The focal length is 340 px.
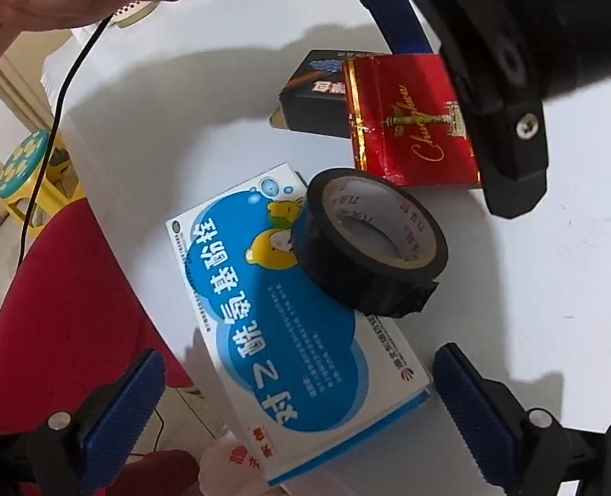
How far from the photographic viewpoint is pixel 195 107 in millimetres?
215

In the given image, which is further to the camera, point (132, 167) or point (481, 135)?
point (132, 167)

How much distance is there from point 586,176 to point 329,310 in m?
0.155

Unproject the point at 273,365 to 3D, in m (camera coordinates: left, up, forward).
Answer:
(0.010, -0.036, 0.100)

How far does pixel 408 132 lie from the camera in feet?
0.401

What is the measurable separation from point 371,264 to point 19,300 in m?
0.314

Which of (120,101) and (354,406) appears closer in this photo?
(354,406)

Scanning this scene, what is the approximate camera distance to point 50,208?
837mm

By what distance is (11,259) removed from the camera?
3.239ft

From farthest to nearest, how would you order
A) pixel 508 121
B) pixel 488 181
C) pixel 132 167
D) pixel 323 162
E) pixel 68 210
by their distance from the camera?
pixel 68 210
pixel 132 167
pixel 323 162
pixel 488 181
pixel 508 121

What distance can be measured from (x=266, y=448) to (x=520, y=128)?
104 millimetres

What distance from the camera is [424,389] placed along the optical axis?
9.2 cm

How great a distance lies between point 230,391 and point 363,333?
4.6 centimetres

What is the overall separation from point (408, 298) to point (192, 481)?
2.100 feet

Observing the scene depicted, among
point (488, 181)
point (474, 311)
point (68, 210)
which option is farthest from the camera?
point (68, 210)

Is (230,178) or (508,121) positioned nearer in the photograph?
(508,121)

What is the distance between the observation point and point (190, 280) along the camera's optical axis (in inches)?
4.79

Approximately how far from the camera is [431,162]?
0.125 meters

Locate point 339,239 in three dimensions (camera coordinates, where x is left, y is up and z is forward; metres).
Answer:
(-0.010, 0.003, 0.098)

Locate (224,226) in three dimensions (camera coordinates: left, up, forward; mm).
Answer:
(32, 9, 131)

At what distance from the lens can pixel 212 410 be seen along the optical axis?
60.4 centimetres

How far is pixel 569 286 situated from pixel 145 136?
0.266 metres

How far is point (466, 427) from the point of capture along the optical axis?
8.1cm
